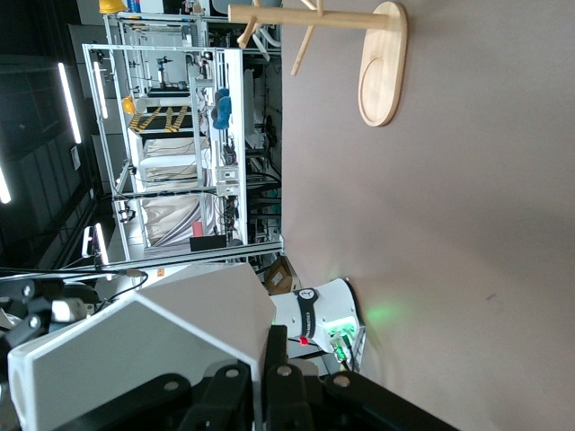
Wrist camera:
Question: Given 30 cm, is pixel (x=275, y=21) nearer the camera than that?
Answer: Nope.

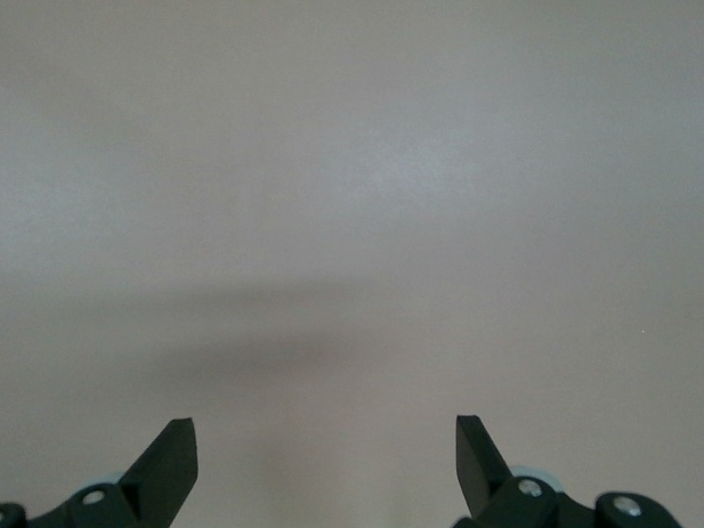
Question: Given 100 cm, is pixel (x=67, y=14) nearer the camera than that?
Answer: Yep.

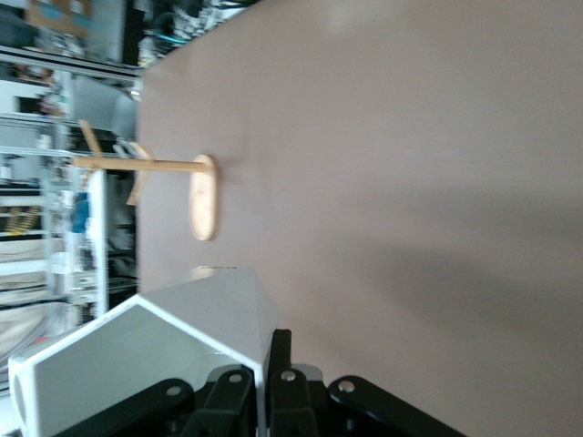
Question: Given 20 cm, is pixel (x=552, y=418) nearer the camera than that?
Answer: Nope.

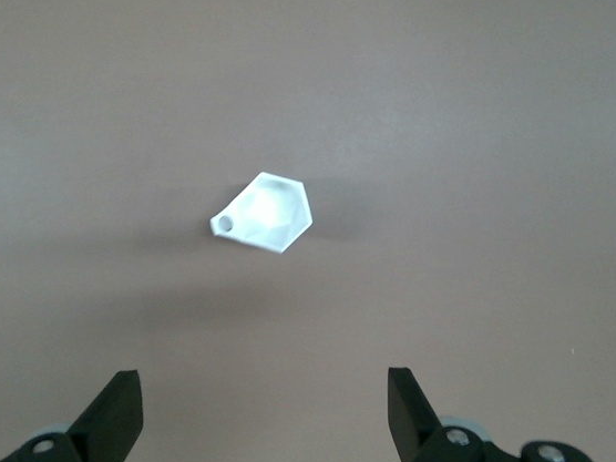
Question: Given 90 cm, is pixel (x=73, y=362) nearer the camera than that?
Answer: Yep.

